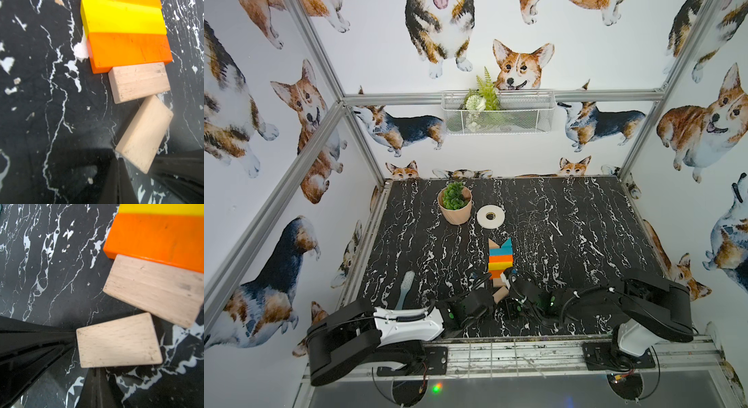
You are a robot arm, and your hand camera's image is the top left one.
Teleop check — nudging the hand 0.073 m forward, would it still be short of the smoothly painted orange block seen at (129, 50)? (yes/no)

No.

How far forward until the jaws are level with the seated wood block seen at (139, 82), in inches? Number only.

1.4

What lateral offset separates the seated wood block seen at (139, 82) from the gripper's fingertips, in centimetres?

right: 1.9

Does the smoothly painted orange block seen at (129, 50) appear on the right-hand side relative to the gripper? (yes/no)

Yes.

